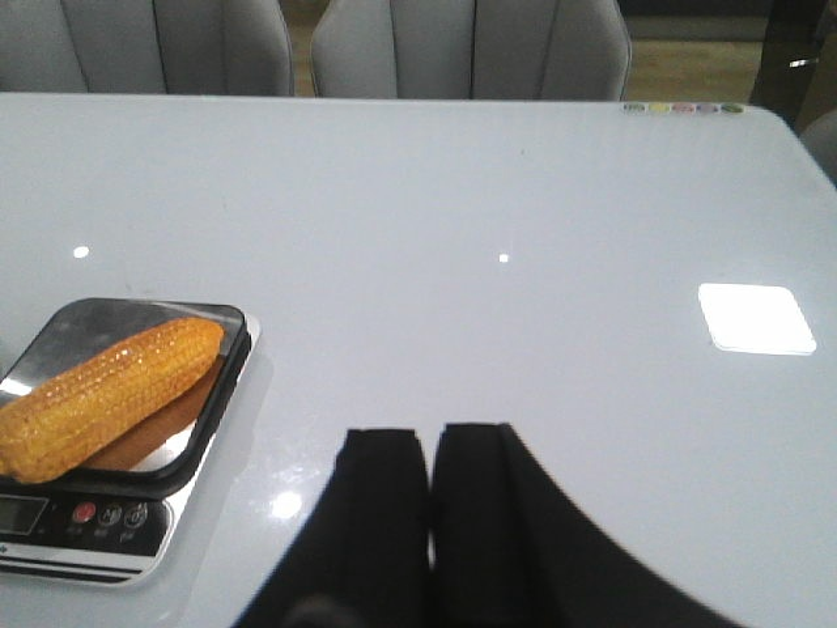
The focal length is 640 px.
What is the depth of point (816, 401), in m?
0.426
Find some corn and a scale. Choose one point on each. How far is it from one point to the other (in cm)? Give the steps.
Corn: pixel (83, 408), depth ≈ 34.1 cm
Scale: pixel (94, 526), depth ≈ 34.2 cm
Gap in the image plane ≈ 6.2 cm
Depth gap = 34.2 - 34.1 = 0.1 cm
Total distance = sqrt(gap in the image plane^2 + depth gap^2) = sqrt(6.2^2 + 0.1^2) = 6.2 cm
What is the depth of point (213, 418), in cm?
39.0
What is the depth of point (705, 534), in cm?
35.7
